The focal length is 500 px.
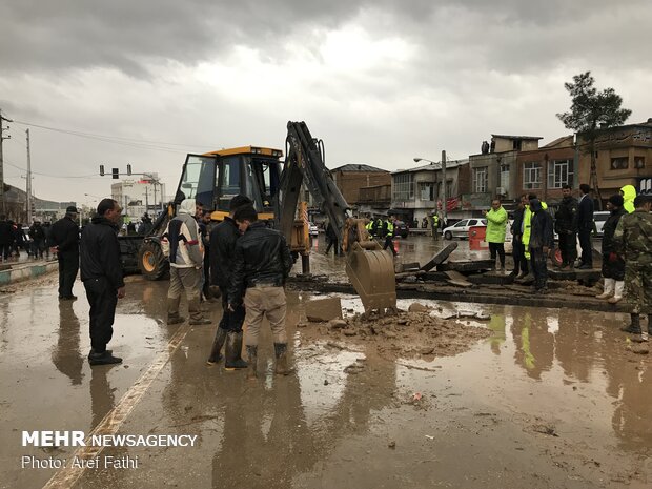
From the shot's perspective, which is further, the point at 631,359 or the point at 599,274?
the point at 599,274

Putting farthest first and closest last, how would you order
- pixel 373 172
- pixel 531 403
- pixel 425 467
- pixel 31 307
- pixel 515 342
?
pixel 373 172 > pixel 31 307 > pixel 515 342 > pixel 531 403 > pixel 425 467

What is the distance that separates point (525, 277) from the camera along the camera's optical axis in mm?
9812

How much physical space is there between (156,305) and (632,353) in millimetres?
7693

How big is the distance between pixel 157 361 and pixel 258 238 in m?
2.07

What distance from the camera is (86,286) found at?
5.82 meters

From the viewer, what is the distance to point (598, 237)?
90.8ft

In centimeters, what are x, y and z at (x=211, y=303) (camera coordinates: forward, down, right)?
(943, 111, -215)

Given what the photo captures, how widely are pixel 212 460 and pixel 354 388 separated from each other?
172 cm

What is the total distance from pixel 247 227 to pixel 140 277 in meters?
9.62

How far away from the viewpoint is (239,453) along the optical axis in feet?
11.6

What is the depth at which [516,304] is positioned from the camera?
8.76 m

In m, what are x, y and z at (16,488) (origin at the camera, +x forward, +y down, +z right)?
(3.13, 1.53, -1.94)

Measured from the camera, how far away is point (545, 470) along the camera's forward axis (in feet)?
10.7

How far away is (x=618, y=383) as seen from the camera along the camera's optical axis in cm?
482

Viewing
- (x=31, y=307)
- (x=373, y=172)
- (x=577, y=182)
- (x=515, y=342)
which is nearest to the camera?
(x=515, y=342)

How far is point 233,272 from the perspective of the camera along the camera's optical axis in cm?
516

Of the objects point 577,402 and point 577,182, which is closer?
point 577,402

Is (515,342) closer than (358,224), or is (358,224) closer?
(515,342)

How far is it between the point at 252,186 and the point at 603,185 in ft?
119

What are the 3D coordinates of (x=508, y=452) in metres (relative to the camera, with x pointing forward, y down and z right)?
(3.50, 1.46, 1.28)

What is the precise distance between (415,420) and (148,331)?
4724 millimetres

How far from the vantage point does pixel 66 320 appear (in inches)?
326
